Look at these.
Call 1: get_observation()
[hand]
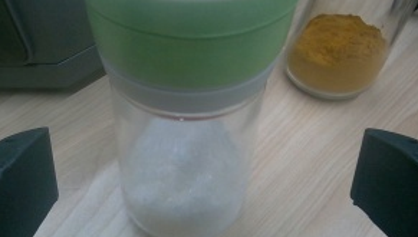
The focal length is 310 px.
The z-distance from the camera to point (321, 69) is 8.1 inches.
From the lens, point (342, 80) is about 8.1 inches away.
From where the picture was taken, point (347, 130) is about 7.9 inches away.
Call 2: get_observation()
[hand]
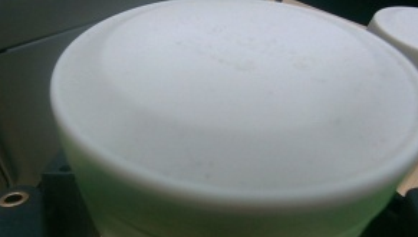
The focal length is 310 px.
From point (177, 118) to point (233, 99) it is 0.5 inches.
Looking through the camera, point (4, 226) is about 2.2 inches away.
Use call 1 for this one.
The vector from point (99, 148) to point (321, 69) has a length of 5.7 inches.
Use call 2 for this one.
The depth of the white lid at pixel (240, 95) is 2.4 inches.
